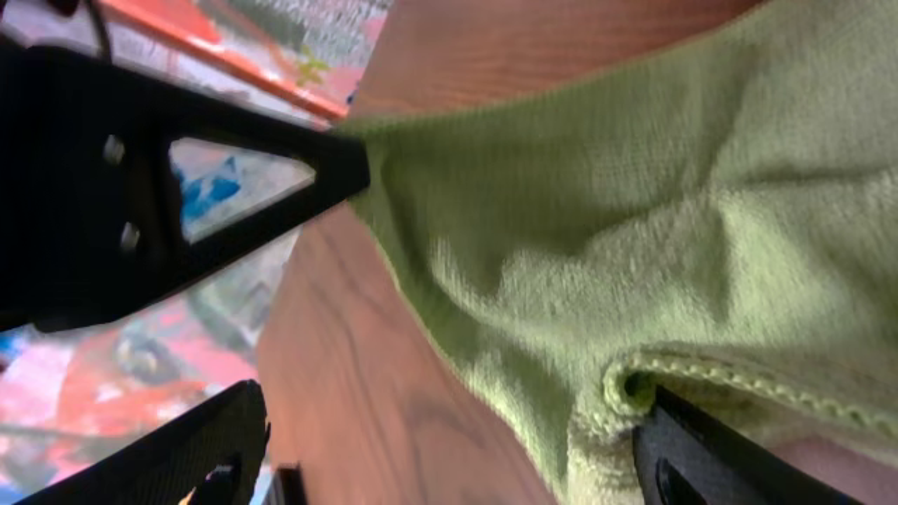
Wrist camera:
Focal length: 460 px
Which direction along each gripper axis, and how far, to get the fingertips on the lime-green cloth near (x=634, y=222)?
7 cm right, 1 cm up and 9 cm forward in the hand's frame.

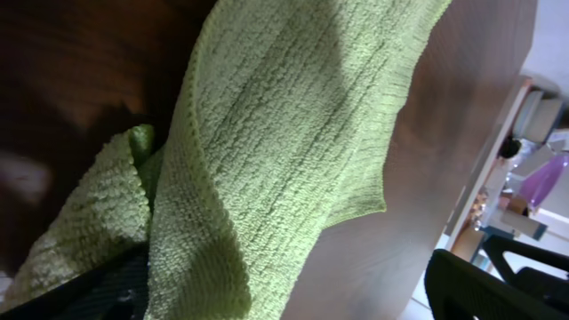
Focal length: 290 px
Which direction along each gripper axis, and how far, to get the fingertips on the lime-green cloth near (x=273, y=152)?
1 cm left, 2 cm up and 4 cm forward in the hand's frame.

